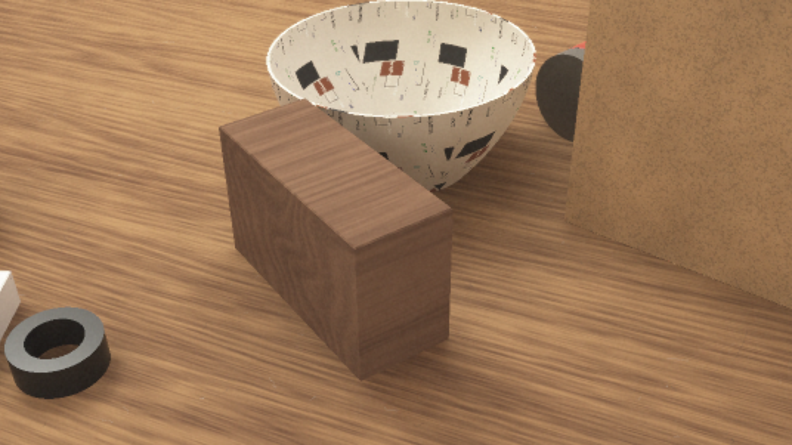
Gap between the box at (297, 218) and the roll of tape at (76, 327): 3.9 in
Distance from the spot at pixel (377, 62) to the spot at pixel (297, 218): 10.0 in
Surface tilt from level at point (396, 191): 0 deg
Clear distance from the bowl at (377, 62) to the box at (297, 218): 0.2 in
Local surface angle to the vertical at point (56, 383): 0 deg
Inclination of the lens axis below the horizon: 35 deg
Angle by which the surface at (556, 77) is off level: 90 deg
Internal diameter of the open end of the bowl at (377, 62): 6.8 in
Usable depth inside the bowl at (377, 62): 2.9 in
